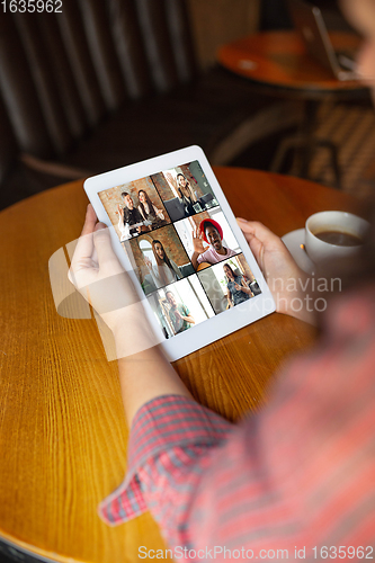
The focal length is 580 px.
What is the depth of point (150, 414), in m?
0.576
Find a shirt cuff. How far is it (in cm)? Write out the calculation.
Pixel: (158, 440)
Opposite edges: (100, 517), (197, 403)
Span in pixels = sqrt((197 - 100)**2 + (517 - 403)**2) = 150 px
True span ~ 14.7 cm
Distance = focal length * true span / span in pixels = 580 * 14.7 / 150 = 56.8 cm
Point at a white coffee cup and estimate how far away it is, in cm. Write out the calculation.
Pixel: (331, 226)
Opposite edges: (305, 244), (367, 222)
Span in pixels = sqrt((367 - 305)**2 + (244 - 222)**2) = 66 px
True span ~ 8.8 cm
Distance = focal length * true span / span in pixels = 580 * 8.8 / 66 = 77.3 cm
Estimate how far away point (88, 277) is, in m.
0.722
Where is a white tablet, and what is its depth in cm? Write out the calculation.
Pixel: (181, 248)
Opposite edges: (134, 164), (226, 333)
Span in pixels = sqrt((226 - 134)**2 + (333 - 164)**2) = 192 px
True span ~ 24.2 cm
Distance = focal length * true span / span in pixels = 580 * 24.2 / 192 = 73.1 cm
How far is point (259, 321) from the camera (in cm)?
74.5
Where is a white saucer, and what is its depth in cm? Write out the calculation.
Pixel: (297, 250)
Opposite edges: (291, 232), (310, 273)
Span in pixels = sqrt((310 - 291)**2 + (273 - 232)**2) = 45 px
True span ~ 6.3 cm
Distance = focal length * true span / span in pixels = 580 * 6.3 / 45 = 81.2 cm
